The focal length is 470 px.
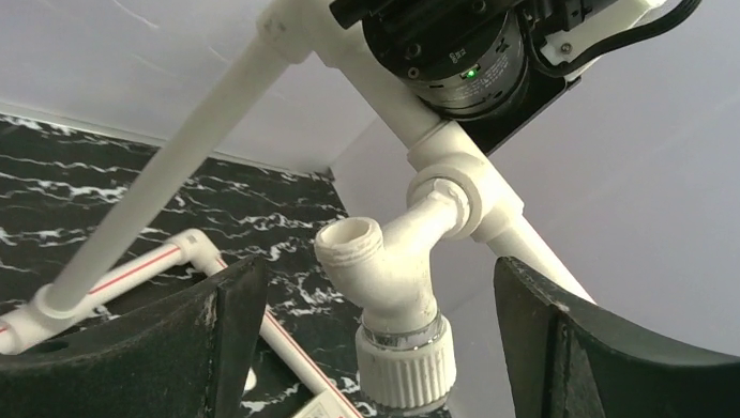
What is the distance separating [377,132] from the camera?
0.929 metres

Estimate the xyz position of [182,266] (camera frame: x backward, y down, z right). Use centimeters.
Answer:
(-56.9, 6.9, -22.2)

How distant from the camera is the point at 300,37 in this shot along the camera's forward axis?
25.0cm

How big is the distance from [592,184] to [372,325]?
0.619 metres

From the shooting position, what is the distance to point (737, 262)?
55.9 centimetres

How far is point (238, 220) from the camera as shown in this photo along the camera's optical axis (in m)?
0.691

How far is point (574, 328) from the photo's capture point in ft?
0.270

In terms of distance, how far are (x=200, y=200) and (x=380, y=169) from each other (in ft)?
1.199

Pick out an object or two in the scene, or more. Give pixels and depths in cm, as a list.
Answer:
- white faucet [404,280]: 15.0 cm

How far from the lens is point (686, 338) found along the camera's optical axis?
0.586m

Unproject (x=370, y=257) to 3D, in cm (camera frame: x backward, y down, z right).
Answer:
(-13.4, 1.4, 0.0)

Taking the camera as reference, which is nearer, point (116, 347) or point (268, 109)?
point (116, 347)

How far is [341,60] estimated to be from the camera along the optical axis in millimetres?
247

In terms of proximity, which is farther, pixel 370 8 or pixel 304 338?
pixel 304 338

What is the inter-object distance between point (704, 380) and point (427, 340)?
4.77 inches

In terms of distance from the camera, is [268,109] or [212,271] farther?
[268,109]

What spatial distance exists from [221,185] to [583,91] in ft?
1.878

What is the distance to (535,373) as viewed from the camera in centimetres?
10.2
